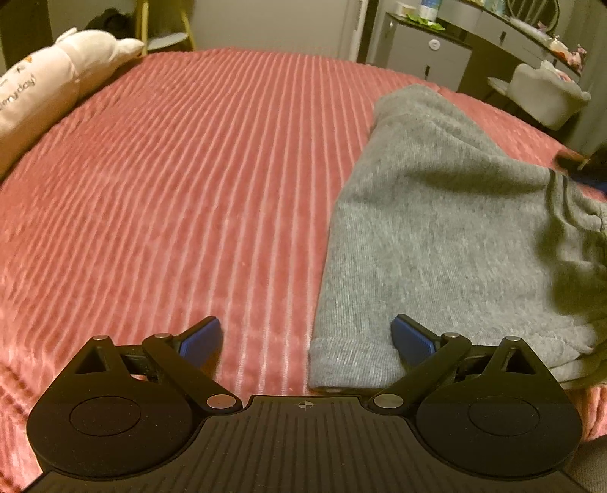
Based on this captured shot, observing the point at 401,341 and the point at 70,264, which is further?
the point at 70,264

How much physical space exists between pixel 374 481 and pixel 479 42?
1.73m

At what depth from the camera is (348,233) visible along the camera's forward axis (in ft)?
0.62

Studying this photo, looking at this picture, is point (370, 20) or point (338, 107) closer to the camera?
point (338, 107)

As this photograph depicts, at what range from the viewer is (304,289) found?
184 mm

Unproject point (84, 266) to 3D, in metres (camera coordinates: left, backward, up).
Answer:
(0.174, -0.174, -0.011)

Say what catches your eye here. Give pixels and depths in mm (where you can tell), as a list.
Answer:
- red ribbed bedspread [189, 170]: 238 mm
- white plush pillow [41, 94]

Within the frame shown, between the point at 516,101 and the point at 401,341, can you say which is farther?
the point at 516,101

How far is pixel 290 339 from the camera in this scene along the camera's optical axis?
0.540 feet

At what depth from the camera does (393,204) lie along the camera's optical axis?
0.20m

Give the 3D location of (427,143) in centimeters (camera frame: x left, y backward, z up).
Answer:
(-9.6, -19.6, 8.5)

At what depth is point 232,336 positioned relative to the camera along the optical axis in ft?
0.53

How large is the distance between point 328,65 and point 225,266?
43.3 cm

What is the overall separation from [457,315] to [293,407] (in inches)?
5.39

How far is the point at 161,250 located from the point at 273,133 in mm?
171

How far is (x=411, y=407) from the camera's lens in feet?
0.20

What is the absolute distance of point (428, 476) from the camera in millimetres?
37

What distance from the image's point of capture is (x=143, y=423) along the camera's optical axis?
0.158 ft
